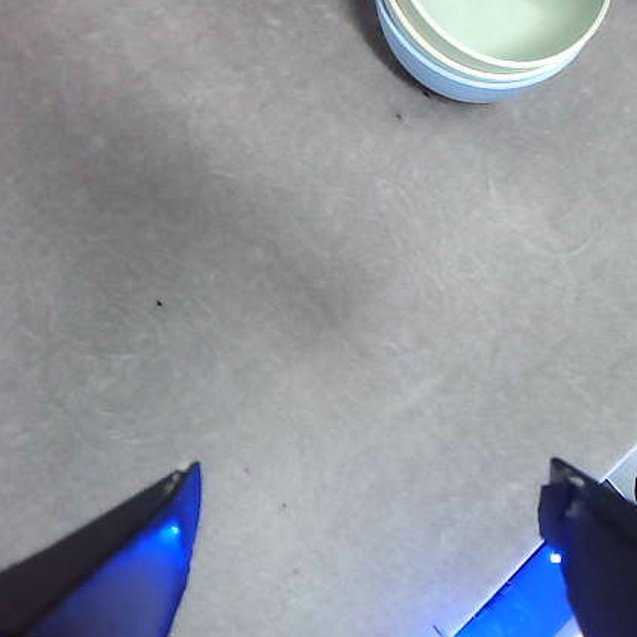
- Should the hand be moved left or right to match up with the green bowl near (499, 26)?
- Right
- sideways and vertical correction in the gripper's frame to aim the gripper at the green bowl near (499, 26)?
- Right by 8 cm / up by 11 cm
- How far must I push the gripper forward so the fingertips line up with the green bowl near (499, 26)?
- 39 cm
